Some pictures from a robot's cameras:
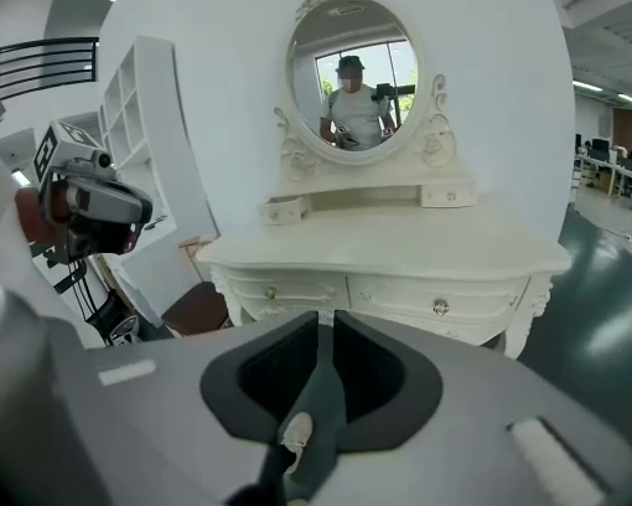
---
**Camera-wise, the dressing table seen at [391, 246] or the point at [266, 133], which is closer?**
the dressing table seen at [391, 246]

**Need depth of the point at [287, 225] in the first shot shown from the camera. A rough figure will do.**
~62 cm

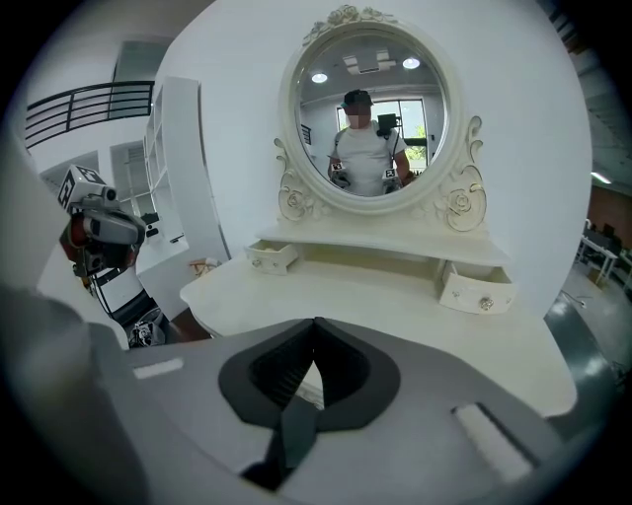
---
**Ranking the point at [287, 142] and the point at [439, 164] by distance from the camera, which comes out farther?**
the point at [287, 142]

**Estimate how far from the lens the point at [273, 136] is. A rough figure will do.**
~50 cm

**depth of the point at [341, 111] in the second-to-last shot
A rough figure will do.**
~58 cm

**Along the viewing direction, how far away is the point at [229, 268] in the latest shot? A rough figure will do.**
~50 cm

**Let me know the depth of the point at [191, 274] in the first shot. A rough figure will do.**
~105 cm

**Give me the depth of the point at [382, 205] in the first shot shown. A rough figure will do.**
~61 cm

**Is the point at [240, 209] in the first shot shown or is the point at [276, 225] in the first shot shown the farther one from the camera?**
the point at [240, 209] in the first shot shown

